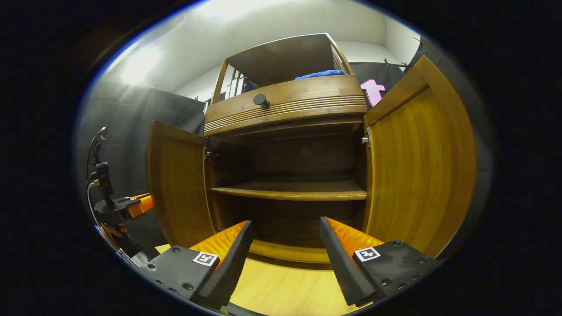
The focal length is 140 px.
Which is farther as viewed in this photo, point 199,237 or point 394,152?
point 199,237

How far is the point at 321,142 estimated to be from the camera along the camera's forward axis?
69.6 centimetres

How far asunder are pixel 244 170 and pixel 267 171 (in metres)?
0.138

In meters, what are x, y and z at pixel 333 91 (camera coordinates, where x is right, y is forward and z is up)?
(0.136, 0.313, 0.209)

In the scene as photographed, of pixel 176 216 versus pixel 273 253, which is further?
pixel 273 253

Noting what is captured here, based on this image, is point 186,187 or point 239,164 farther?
point 239,164

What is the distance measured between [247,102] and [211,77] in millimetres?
1877

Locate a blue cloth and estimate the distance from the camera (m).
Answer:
(320, 73), 0.354 m

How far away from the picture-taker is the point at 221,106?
0.435 m

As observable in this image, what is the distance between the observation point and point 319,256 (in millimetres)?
425

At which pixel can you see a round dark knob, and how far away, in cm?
(261,100), 34.8 cm

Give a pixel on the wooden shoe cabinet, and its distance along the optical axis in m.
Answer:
(285, 105), 0.358 m

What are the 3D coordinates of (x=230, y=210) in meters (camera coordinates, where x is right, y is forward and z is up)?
(-0.247, 0.607, -0.265)

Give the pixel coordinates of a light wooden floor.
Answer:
(285, 289)

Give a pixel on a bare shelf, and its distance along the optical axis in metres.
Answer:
(289,190), 0.449 metres

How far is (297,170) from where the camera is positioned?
0.742m

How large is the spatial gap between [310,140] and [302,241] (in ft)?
1.888

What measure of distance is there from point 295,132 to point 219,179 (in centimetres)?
37.5

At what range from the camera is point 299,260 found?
0.421m

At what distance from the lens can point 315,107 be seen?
1.083 ft

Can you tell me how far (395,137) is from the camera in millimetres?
162

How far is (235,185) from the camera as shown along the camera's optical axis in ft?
1.931
